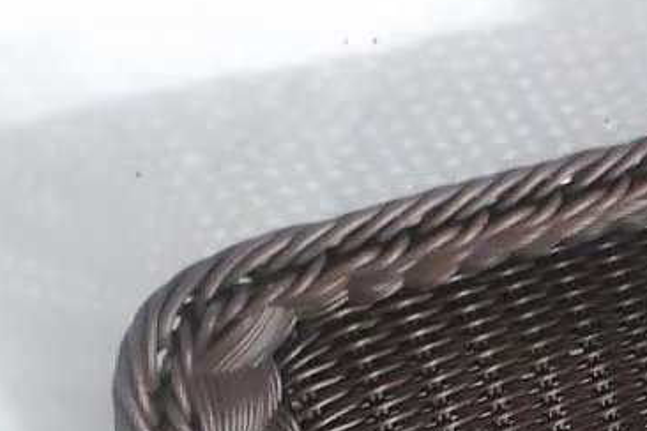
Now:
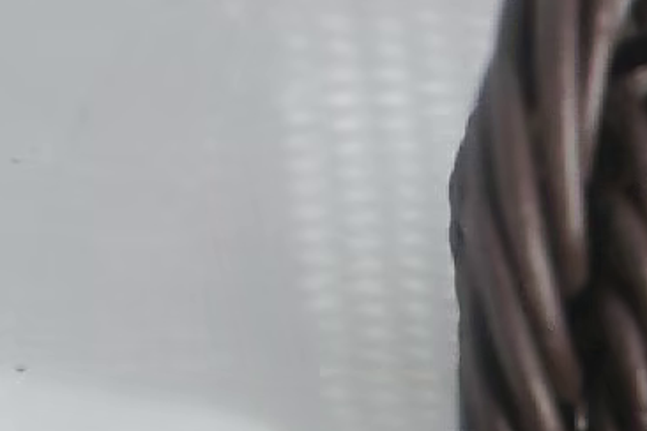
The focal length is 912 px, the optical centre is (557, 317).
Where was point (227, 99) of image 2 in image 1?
[298, 185]
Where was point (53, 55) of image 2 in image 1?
[199, 146]
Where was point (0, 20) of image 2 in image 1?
[171, 122]
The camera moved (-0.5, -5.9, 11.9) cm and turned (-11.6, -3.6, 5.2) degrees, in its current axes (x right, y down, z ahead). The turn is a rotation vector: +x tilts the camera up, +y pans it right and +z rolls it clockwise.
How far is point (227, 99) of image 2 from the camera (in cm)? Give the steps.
In image 1: (298, 185)
Lens distortion: small
Without the rotation = (298, 185) rotated by (11.6, 3.6, -5.2) degrees = (328, 15)
Parallax in x = 328 − 227 = 101 px
Pixels from centre = 328 − 557 = -229 px
Depth = (focal length × move right − pixels from centre × move ahead) ÷ parallax = (912 × (-0.5) − (-229) × 11.9) ÷ 101 = (-456 − (-2725.1)) ÷ 101 = 2269.1 ÷ 101 = 22.5 cm
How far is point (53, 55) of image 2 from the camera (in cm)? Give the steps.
In image 1: (199, 146)
Lens distortion: small
Without the rotation = (199, 146) rotated by (11.6, 3.6, -5.2) degrees = (223, -16)
Parallax in x = 223 − 53 = 170 px
Pixels from centre = 223 − 557 = -334 px
Depth = (focal length × move right − pixels from centre × move ahead) ÷ parallax = (912 × (-0.5) − (-334) × 11.9) ÷ 170 = (-456 − (-3974.6)) ÷ 170 = 3518.6 ÷ 170 = 20.7 cm
